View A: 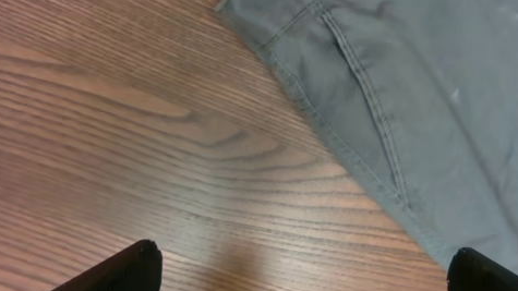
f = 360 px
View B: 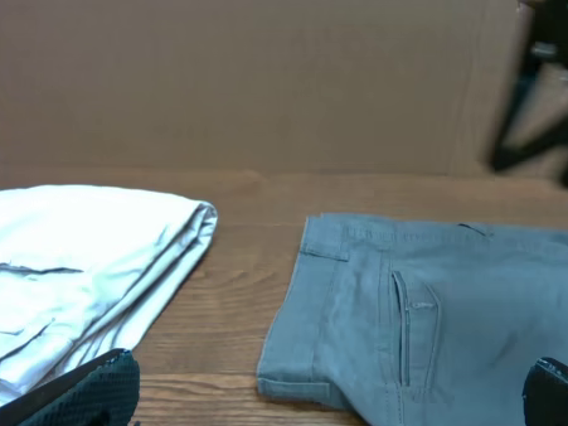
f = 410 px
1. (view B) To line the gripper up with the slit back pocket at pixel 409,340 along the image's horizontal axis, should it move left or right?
right
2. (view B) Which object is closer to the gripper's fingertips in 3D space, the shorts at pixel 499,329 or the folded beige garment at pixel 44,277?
the shorts
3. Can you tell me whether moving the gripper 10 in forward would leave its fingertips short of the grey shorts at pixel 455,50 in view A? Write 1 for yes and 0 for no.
0
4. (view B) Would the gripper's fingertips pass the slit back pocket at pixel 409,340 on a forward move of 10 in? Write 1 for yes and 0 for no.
1
